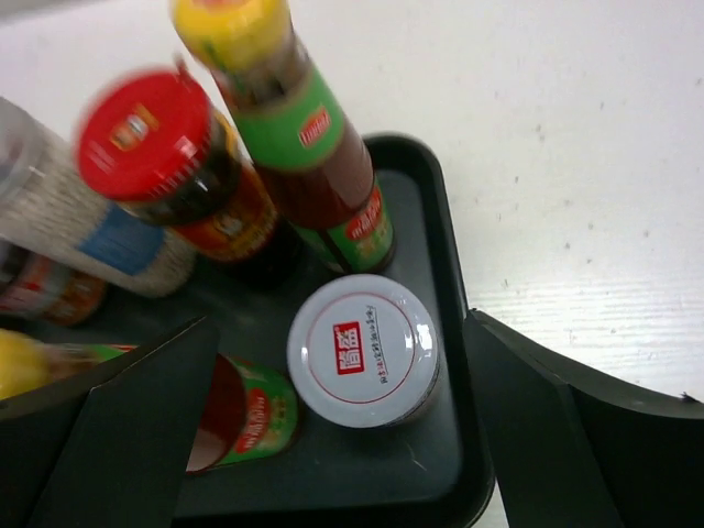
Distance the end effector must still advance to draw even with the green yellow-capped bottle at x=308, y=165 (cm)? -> 5.9 centimetres
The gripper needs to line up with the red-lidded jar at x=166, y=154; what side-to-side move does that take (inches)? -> Left 2.8 inches
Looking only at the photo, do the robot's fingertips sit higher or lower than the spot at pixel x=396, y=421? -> Higher
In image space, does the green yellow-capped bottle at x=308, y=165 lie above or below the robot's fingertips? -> Above
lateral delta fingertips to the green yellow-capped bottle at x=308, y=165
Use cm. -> Left 1.2 centimetres
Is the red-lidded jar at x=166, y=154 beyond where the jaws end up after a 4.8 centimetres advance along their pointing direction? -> Yes
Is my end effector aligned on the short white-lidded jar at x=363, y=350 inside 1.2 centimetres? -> No
